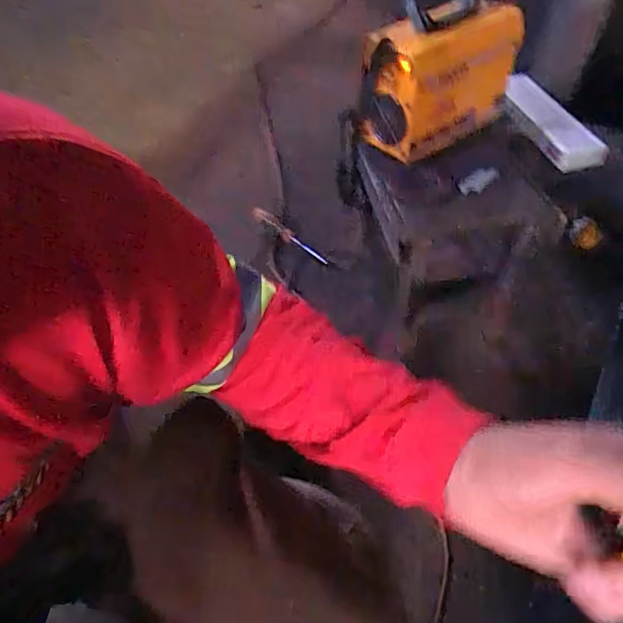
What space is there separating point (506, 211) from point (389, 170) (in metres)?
0.212

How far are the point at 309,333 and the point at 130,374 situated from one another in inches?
5.18

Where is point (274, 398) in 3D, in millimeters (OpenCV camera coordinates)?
(-26, 60, 366)

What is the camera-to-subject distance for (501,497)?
0.849 feet

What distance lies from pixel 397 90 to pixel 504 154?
1.127 feet

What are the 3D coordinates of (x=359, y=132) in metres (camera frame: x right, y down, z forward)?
(0.085, -0.315, 0.902)

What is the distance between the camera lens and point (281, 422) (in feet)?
1.198

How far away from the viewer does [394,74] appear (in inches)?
29.98

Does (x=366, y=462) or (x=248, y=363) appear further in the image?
(x=248, y=363)

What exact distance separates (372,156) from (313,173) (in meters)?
0.195

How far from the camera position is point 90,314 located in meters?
0.219

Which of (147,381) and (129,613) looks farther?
(129,613)

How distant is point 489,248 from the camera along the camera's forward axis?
90.2 cm

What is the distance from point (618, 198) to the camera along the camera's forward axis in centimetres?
109.2

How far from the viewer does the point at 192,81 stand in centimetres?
106.1

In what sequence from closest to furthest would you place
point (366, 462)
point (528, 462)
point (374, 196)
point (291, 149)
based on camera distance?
1. point (528, 462)
2. point (366, 462)
3. point (374, 196)
4. point (291, 149)

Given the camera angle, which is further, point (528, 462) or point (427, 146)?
point (427, 146)

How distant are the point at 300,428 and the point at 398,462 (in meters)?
0.077

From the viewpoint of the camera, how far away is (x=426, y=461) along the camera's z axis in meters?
0.298

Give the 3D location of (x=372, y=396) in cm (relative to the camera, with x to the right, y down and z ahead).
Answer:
(3.7, 5.1, 31.7)

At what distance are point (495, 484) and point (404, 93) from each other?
0.682 meters

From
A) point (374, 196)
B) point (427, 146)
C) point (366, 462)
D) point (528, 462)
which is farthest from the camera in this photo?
point (374, 196)

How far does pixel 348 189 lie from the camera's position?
105.8 cm
